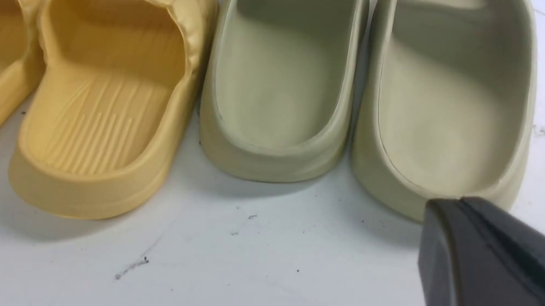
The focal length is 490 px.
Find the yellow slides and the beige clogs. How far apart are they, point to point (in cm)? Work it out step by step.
Yellow slides: at (103, 94), depth ~ 30.3 cm
Beige clogs: at (446, 77), depth ~ 30.4 cm
Offset across the image ~ 21.0 cm
Depth offset = 30.4 - 30.3 = 0.1 cm
Total distance = sqrt(offset across the image**2 + depth offset**2) = sqrt(21.0**2 + 0.1**2) = 21.0 cm
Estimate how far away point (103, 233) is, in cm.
26.0
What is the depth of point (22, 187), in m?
0.256
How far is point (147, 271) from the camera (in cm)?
24.3
